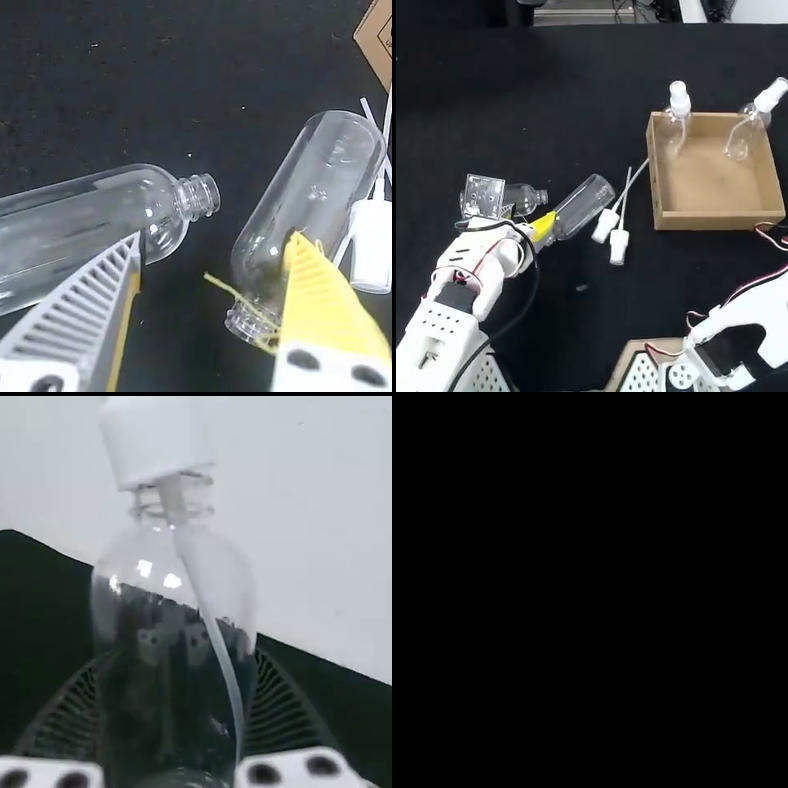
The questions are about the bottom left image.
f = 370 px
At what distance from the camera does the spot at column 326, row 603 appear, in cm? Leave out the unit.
27
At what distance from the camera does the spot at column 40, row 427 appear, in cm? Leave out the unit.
36
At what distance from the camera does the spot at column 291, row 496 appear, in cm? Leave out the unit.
26
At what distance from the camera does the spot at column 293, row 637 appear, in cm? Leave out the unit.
28
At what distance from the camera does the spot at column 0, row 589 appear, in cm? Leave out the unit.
29
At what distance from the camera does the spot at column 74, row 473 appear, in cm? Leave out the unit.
36
